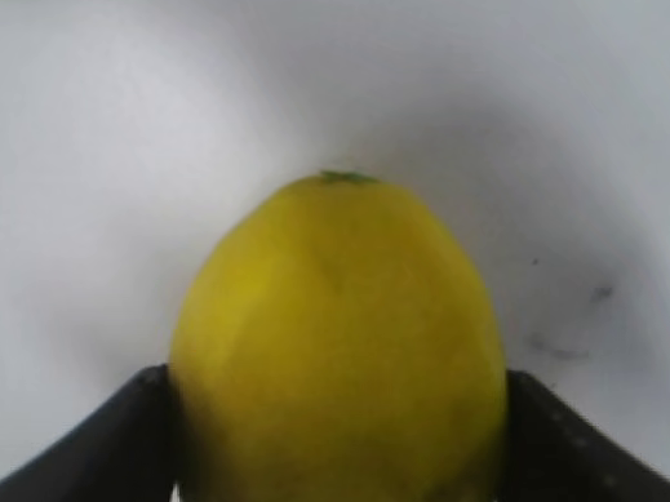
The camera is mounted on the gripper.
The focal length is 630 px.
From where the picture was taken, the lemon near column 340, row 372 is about 3.6 inches away.
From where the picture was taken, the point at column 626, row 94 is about 5.3 inches away.
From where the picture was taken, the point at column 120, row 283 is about 5.1 inches away.
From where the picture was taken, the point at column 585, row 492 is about 3.2 inches away.
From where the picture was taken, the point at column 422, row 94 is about 5.1 inches away.
